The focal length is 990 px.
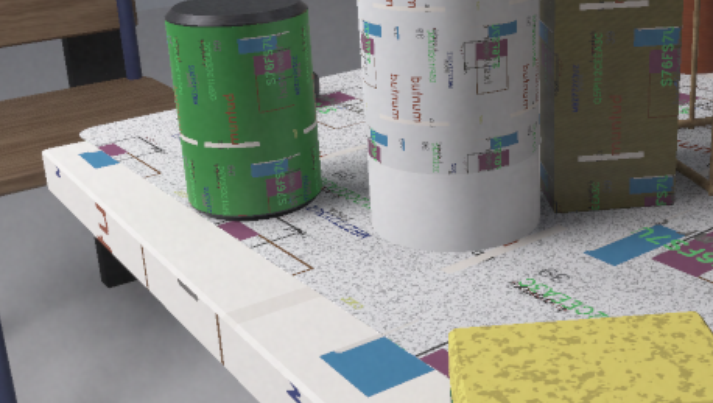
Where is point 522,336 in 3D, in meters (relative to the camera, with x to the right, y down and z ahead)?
(0.057, 0.047, 0.340)

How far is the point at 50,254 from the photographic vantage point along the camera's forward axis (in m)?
2.289

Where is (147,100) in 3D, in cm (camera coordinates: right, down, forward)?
(-35.4, -17.3, 171.0)

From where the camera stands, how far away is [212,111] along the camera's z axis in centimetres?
50.7

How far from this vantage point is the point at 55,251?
2.303 meters

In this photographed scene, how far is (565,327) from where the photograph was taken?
13.54 inches

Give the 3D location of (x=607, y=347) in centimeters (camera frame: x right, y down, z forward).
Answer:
(8.4, 4.9, 32.9)

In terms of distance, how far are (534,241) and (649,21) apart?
12.3 cm

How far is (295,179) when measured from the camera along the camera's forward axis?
52.8 centimetres

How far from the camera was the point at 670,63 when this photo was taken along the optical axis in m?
0.482

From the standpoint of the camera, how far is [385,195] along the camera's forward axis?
48.6 centimetres

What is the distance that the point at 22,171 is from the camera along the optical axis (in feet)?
4.608

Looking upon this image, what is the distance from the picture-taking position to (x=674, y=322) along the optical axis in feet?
1.119
